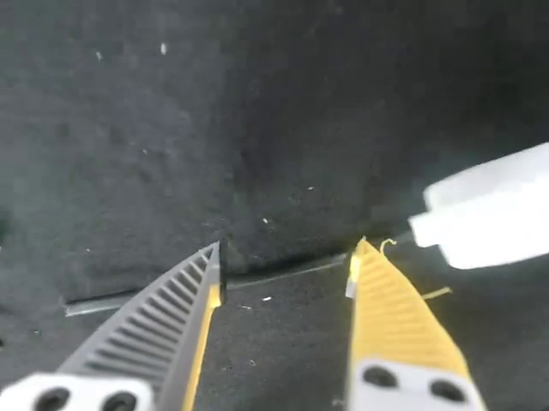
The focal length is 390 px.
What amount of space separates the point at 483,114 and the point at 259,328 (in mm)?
118

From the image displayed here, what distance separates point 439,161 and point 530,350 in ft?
0.388

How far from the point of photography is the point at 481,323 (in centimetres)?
17.1

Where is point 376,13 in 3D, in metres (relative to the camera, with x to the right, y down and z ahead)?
(0.030, -0.051, 0.106)

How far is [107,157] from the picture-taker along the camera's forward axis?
0.412 ft

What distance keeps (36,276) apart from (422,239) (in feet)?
0.480

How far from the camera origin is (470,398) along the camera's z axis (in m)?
0.070

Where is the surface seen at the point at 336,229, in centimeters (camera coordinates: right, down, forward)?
(2.6, 1.1, 14.3)

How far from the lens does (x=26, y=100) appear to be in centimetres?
11.5

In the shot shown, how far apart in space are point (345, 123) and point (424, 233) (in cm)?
5.1

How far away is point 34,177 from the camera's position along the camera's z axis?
0.129m

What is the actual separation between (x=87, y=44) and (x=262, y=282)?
10.2 centimetres

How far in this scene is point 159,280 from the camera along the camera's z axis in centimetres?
10.6

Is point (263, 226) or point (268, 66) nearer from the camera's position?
point (268, 66)

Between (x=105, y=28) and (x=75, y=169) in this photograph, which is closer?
(x=105, y=28)

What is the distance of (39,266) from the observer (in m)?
0.148

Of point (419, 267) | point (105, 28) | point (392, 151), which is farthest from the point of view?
point (419, 267)

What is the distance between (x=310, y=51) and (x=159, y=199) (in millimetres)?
68

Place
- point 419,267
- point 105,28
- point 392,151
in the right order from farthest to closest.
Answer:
point 419,267, point 392,151, point 105,28

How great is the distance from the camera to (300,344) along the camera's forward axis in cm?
17.5

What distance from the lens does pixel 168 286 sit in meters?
0.105

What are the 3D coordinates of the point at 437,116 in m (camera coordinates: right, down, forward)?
(0.054, -0.026, 0.121)
